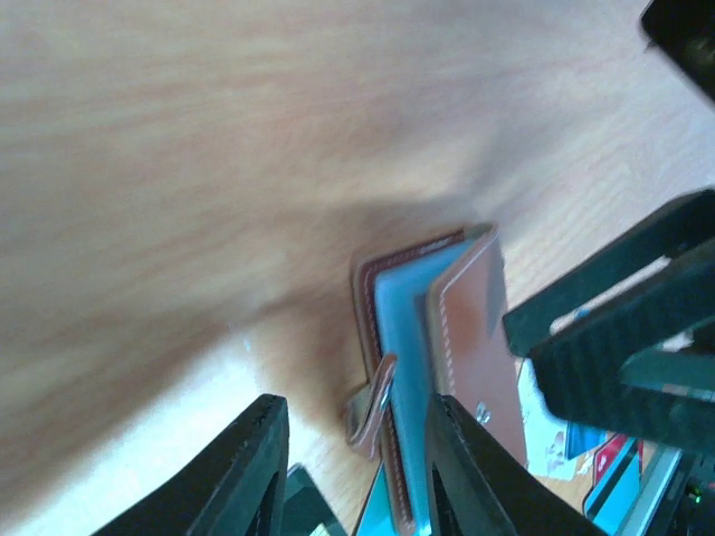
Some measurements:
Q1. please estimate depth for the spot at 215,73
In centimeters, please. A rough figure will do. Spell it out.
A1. Eleven centimetres.

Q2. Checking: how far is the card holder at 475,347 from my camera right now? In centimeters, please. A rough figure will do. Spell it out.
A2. Sixteen centimetres.

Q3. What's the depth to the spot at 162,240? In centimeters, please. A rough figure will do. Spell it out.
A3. Ten centimetres.

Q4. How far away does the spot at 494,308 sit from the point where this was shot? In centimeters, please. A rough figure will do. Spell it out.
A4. Seventeen centimetres.

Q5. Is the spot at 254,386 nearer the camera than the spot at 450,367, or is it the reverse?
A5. The spot at 254,386.

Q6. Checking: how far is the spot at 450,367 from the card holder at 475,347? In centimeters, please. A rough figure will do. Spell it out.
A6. Two centimetres.

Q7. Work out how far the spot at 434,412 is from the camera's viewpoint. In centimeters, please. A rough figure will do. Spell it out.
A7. Nine centimetres.

